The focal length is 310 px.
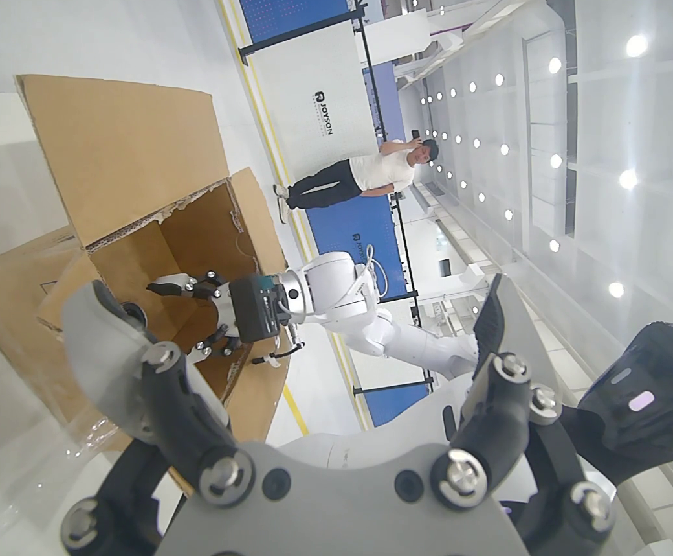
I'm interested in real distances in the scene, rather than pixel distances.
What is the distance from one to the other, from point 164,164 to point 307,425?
2.765 meters

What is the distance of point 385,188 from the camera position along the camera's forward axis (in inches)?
118.57

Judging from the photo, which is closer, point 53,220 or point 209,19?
point 53,220

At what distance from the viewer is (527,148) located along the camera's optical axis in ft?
17.216

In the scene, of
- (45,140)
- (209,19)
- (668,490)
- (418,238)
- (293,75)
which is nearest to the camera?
(45,140)

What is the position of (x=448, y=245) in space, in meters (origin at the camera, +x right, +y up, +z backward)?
(2.511, 0.730, -6.840)

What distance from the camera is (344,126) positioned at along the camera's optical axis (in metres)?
2.838

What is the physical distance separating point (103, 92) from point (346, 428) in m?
4.012

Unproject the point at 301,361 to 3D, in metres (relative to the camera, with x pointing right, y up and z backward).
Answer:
(-0.320, -0.774, -2.908)

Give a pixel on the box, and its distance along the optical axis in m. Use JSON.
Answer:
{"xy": [129, 131], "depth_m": 0.273}

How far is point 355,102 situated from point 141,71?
1.817 m

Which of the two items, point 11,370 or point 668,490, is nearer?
point 11,370

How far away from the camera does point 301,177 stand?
316.1cm

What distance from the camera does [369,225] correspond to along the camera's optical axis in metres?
3.286

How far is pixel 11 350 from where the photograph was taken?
27.9 cm

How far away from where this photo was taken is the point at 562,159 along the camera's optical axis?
4647mm

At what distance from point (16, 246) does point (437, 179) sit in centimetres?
883.4

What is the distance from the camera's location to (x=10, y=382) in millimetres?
289
